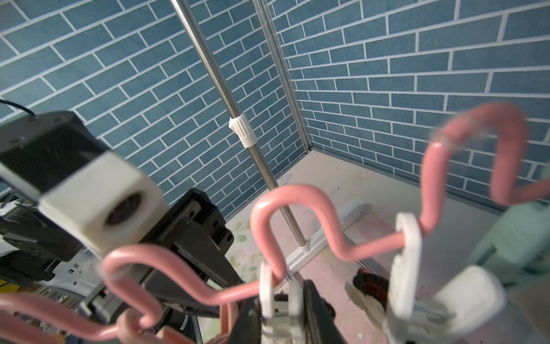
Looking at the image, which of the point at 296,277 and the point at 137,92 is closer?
the point at 296,277

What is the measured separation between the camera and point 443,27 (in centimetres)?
35.3

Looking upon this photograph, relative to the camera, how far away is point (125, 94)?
55.7 centimetres

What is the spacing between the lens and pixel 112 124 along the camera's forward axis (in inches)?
22.12

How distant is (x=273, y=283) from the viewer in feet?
0.281

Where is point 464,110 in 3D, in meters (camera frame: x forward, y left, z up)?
(0.402, -0.389, 0.131)

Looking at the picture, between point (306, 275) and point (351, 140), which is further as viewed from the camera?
point (351, 140)

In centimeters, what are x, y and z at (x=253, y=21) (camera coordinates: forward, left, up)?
(67.8, 8.6, 51.5)

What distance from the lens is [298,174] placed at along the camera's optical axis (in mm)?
827

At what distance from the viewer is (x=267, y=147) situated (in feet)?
2.853

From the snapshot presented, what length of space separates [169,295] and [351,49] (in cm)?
61.5

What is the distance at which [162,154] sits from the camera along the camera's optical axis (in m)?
0.657

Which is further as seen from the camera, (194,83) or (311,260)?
(194,83)

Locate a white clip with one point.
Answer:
(281, 306)

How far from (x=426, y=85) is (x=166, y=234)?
55.1 centimetres

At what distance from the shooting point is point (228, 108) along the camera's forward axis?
0.312m

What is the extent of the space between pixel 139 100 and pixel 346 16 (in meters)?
0.613

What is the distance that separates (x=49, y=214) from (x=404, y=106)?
616mm
